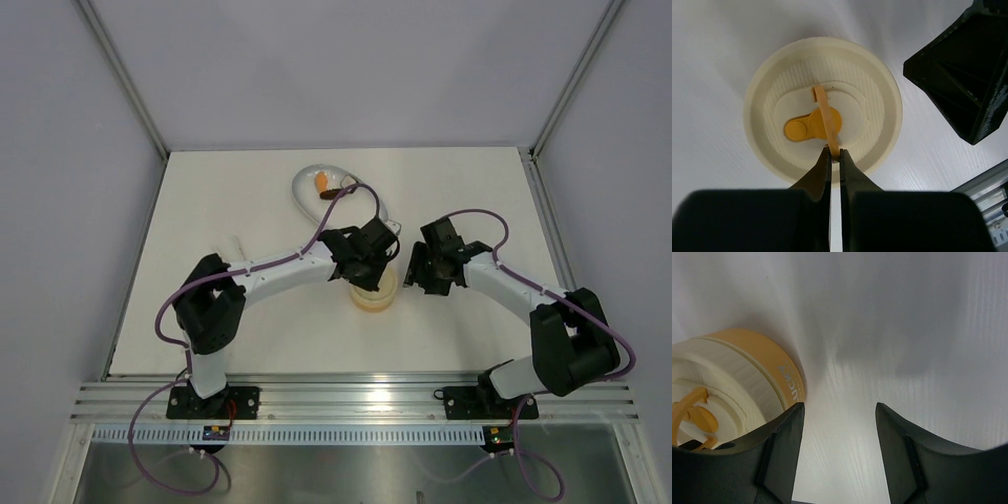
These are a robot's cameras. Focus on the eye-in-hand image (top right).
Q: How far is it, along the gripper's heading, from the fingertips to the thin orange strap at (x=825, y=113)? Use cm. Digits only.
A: 1
